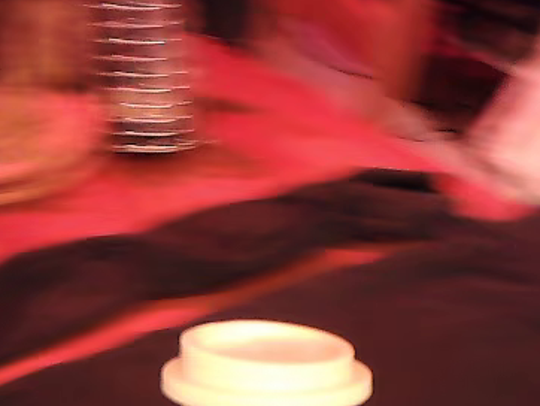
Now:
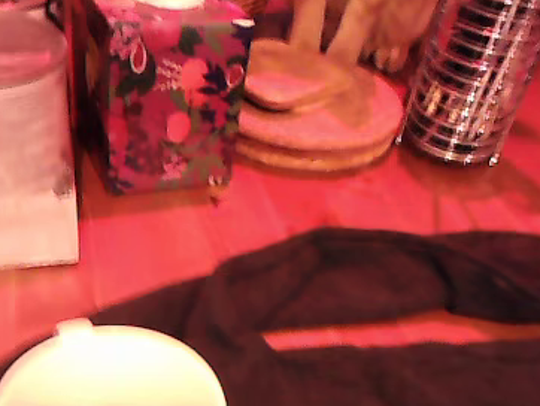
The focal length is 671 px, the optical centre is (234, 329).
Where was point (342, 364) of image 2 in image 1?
[35, 391]
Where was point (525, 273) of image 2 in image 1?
[213, 243]
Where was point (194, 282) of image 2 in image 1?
out of view
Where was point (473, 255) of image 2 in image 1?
[149, 243]
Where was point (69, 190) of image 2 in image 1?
out of view
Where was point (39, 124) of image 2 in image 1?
out of view
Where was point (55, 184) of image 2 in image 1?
out of view
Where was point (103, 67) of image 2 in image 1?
out of view
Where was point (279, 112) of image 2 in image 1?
out of view
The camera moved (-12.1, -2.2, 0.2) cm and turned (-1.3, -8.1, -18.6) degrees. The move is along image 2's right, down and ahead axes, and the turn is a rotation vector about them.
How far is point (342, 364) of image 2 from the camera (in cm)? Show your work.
Same point in image 1: (35, 391)
Lens distortion: small
With the camera's turn undone = (35, 391) rotated by (1.3, 8.1, 18.6) degrees = (127, 325)
Parallax in x = 127 - 342 = -215 px
Pixels from centre = 127 - 234 = -107 px
Depth = (focal length * move right - pixels from centre * move ahead) / parallax = (671 * (-12.1) - (-107) * 0.2) / (-215) = (-8119.1 - (-21.4)) / (-215) = -8097.7 / (-215) = 37.7 cm
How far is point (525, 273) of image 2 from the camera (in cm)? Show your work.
Same point in image 1: (213, 243)
Lens distortion: small
With the camera's turn undone = (213, 243) rotated by (1.3, 8.1, 18.6) degrees = (338, 240)
Parallax in x = 338 - 525 = -187 px
Pixels from centre = 338 - 234 = 104 px
Depth = (focal length * move right - pixels from centre * move ahead) / parallax = (671 * (-12.1) - 104 * 0.2) / (-187) = (-8119.1 - 20.8) / (-187) = -8139.9 / (-187) = 43.5 cm
